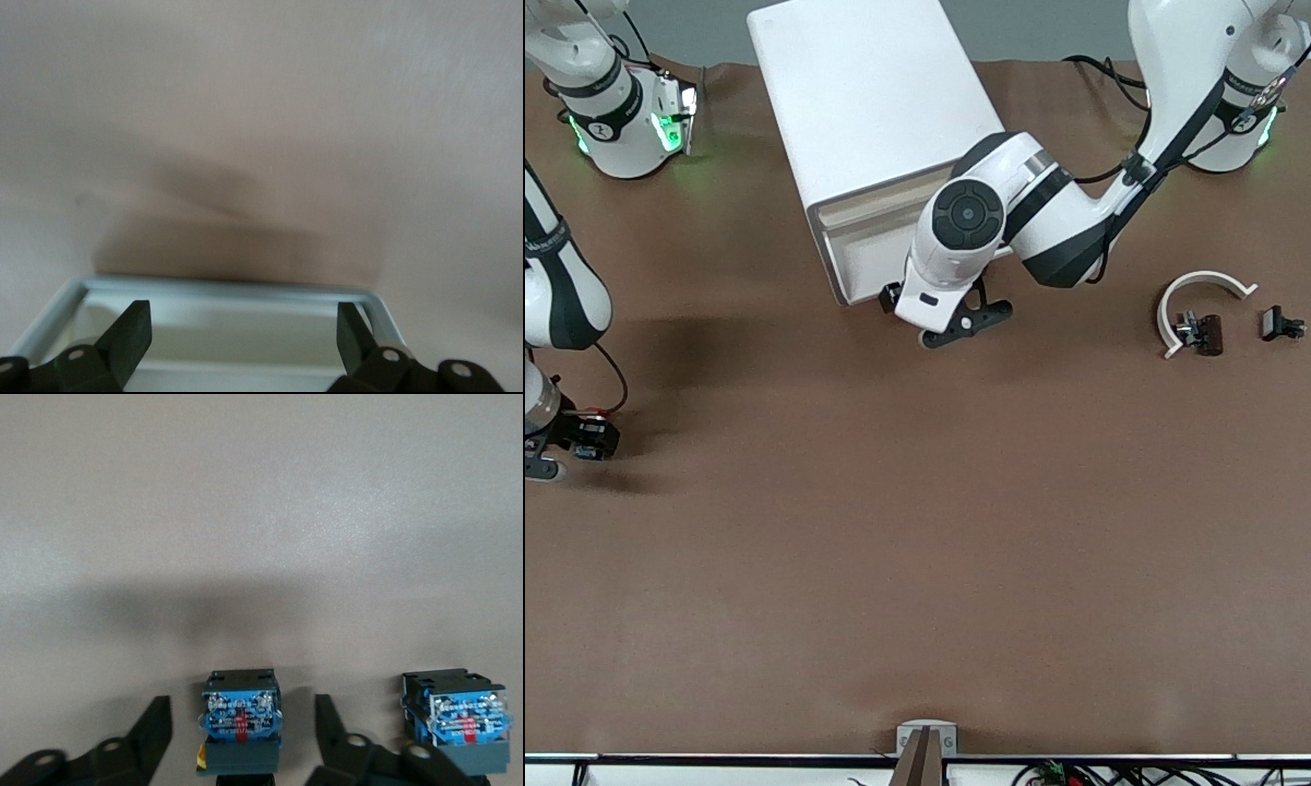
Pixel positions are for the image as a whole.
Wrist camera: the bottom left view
From the end effector fingertips to the blue-bodied button at (241, 716) it is 3 centimeters.
